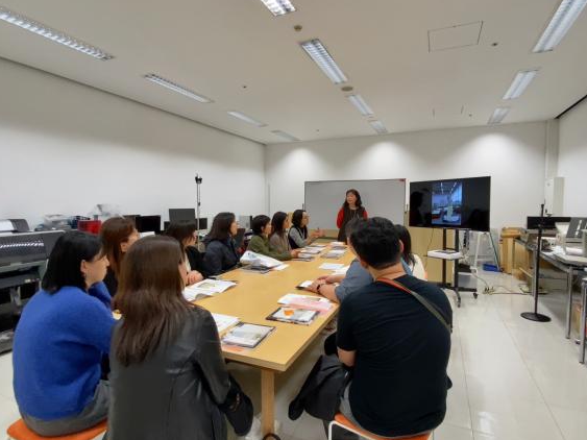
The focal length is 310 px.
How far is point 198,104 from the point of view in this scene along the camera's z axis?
18.2ft

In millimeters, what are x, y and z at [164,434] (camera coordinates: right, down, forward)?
(-406, 674, 997)

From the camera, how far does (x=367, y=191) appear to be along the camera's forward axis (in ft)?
23.0

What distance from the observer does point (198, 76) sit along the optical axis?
4.31 metres

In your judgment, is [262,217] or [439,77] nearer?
[262,217]

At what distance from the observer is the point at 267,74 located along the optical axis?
421 centimetres

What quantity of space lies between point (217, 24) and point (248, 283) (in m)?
2.48

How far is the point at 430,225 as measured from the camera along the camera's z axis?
4524 millimetres

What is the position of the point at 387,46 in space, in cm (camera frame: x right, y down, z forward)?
(103, -191, 342)

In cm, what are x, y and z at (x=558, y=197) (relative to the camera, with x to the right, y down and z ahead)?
(499, -42, 583)

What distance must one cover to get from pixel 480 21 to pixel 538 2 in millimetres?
438

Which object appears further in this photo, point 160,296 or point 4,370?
point 4,370

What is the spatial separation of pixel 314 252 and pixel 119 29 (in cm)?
309

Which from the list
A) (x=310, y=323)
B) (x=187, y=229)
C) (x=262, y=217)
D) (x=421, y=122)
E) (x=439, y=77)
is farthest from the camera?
(x=421, y=122)

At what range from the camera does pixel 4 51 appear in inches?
140

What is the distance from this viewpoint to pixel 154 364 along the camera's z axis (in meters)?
0.97

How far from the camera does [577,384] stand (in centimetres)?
239

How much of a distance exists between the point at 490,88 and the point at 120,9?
4793 mm

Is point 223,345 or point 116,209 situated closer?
point 223,345

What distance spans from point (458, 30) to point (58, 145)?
506cm

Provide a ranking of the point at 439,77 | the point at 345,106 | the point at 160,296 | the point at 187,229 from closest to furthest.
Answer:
the point at 160,296, the point at 187,229, the point at 439,77, the point at 345,106

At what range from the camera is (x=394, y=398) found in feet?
3.81

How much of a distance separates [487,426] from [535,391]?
673 millimetres
